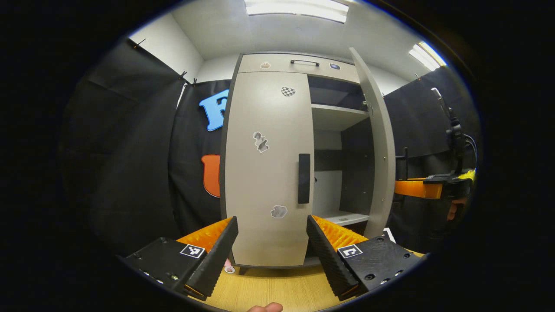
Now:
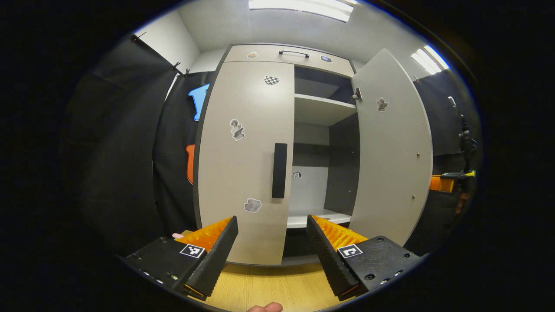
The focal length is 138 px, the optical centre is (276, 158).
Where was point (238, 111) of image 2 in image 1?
[259, 123]
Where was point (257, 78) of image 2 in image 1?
[274, 90]
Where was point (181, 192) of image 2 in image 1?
[199, 201]
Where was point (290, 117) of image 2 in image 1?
[309, 127]
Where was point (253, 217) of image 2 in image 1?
[278, 222]
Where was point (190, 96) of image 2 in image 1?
[200, 106]
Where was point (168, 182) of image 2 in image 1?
[184, 191]
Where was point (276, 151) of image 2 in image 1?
[300, 161]
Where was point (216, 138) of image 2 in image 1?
[241, 150]
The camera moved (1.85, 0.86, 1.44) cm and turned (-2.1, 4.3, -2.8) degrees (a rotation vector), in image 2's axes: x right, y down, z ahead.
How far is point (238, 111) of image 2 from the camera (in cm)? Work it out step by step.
Same point in image 1: (259, 123)
Lens distortion: too large to triangulate
Estimated depth ≈ 18.9 cm
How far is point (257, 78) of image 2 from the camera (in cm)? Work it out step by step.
Same point in image 1: (274, 90)
Lens distortion: too large to triangulate
Estimated depth ≈ 19.7 cm
